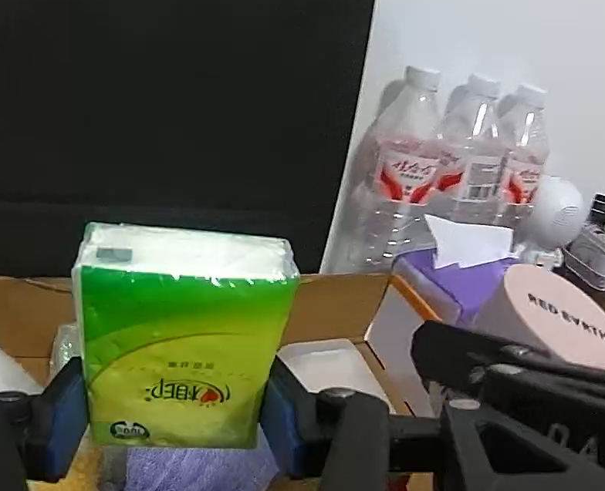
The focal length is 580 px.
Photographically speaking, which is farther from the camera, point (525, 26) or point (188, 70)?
point (525, 26)

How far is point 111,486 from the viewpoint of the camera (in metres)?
0.274

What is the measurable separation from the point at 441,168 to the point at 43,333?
396 millimetres

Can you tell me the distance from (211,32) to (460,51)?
0.307 m

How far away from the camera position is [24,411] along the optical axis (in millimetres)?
93

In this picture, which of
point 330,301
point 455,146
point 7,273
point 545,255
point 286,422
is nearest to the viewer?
point 286,422

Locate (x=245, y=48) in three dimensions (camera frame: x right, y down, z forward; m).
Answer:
(-0.033, -0.124, 0.349)

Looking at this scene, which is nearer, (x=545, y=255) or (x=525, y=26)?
(x=525, y=26)

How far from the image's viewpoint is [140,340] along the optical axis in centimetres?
12.4

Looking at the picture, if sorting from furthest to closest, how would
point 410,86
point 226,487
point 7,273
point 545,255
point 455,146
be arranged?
point 545,255 > point 455,146 > point 410,86 > point 7,273 > point 226,487

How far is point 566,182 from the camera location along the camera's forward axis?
2.066 ft

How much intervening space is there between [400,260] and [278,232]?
0.514 feet

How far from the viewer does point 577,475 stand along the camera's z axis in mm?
73

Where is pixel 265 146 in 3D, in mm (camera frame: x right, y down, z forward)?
(-24, -67, 385)

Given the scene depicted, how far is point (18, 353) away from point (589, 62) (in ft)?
2.217

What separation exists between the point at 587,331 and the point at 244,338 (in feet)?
0.342

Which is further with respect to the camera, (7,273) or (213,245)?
(7,273)

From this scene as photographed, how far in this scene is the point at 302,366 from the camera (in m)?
0.392

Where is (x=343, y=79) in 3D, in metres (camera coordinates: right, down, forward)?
(0.030, -0.111, 0.377)

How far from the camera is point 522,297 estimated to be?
16.6cm

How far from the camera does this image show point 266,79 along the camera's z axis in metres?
0.363

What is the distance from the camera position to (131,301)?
0.118m

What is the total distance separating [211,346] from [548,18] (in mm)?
593
